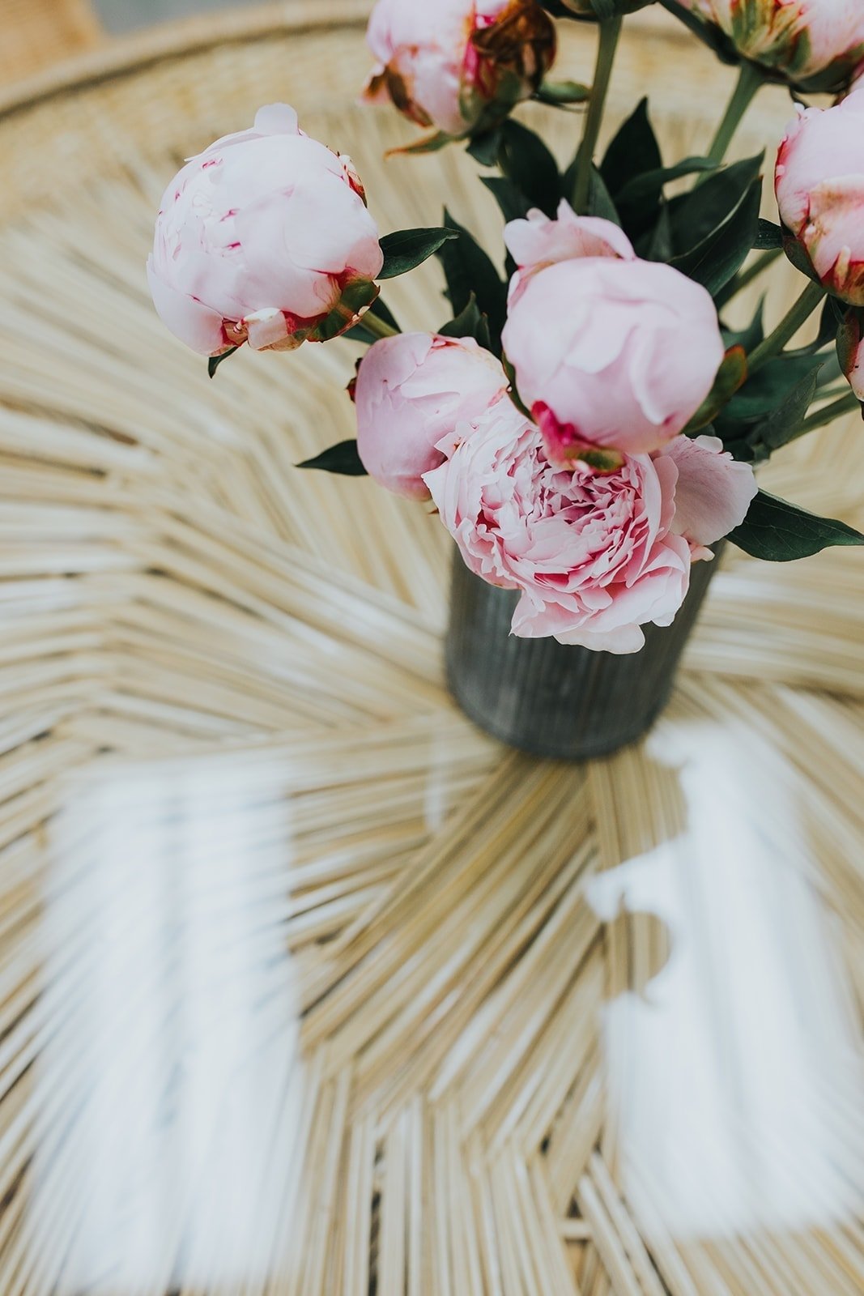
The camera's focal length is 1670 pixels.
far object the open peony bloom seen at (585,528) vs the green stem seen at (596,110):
The green stem.
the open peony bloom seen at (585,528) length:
9.4 cm.
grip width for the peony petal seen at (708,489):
3.6 cm.
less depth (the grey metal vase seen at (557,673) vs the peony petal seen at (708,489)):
The peony petal.
